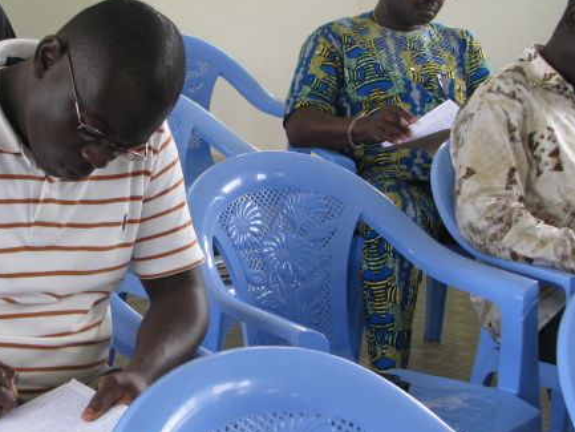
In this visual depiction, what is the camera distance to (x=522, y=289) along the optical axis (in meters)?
2.18

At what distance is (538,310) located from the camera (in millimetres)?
2377

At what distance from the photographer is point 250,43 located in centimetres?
570

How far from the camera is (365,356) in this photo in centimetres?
351

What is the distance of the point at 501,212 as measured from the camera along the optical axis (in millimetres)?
2429

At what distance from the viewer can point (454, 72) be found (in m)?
3.38

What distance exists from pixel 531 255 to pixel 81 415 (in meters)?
1.22

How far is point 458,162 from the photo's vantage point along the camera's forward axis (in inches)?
99.8

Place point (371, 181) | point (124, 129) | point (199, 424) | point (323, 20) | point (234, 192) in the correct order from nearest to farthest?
point (199, 424)
point (124, 129)
point (234, 192)
point (371, 181)
point (323, 20)

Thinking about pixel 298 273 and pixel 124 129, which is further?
pixel 298 273

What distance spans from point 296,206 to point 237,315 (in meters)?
0.41

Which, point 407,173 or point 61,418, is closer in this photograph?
point 61,418

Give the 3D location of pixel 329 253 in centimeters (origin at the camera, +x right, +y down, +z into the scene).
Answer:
(10, 8, 247)

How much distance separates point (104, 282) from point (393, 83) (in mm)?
1746

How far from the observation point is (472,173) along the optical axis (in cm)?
249

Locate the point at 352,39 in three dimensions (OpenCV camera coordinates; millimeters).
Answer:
(196, -532, 3300)

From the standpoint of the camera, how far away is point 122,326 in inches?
75.8

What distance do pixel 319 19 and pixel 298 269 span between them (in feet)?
10.1

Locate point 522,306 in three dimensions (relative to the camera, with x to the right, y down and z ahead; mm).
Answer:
(461, 177, 2169)

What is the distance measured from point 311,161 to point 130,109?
3.43 feet

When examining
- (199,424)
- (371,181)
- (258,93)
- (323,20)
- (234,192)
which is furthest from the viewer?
(323,20)

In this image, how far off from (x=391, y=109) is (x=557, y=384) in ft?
3.18

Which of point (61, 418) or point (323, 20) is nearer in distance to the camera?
point (61, 418)
